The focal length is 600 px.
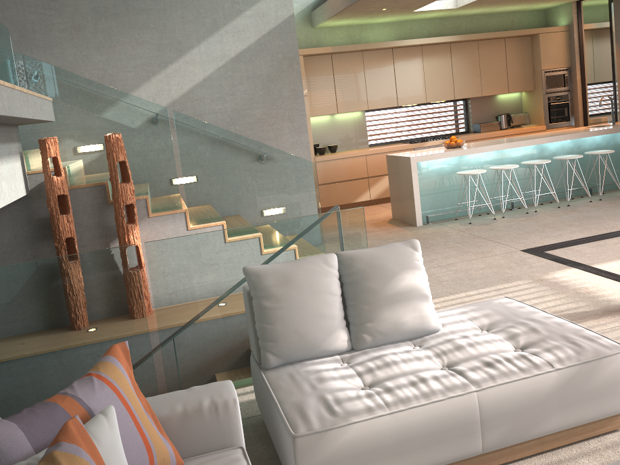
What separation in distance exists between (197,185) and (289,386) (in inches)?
125

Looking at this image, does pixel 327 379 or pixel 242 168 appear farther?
pixel 242 168

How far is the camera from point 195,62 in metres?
6.61

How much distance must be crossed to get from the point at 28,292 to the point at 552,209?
21.1ft

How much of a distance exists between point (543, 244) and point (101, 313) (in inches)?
176

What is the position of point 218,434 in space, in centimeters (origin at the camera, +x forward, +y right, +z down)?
(229, -34, 75)

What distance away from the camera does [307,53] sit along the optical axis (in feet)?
29.4

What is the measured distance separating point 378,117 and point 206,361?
24.2ft

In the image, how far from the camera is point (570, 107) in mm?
10328

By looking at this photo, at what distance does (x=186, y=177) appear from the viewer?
5.49 m

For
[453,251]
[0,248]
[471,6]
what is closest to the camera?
[0,248]

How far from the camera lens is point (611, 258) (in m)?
5.41

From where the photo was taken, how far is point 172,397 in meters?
2.35

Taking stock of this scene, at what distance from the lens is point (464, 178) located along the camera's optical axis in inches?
298

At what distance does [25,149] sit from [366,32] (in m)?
6.34

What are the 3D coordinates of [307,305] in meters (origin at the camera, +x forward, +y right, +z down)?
(2.95, -0.01, 0.36)

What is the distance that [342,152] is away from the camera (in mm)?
9648

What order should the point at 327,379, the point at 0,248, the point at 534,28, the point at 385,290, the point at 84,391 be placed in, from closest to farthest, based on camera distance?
the point at 84,391 < the point at 327,379 < the point at 385,290 < the point at 0,248 < the point at 534,28

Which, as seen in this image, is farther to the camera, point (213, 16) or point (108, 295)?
point (213, 16)

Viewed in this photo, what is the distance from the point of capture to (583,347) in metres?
2.73

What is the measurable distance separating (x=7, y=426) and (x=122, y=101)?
157 inches

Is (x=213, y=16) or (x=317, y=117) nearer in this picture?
(x=213, y=16)

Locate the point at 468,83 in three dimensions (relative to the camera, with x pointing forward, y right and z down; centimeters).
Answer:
(998, 269, -253)
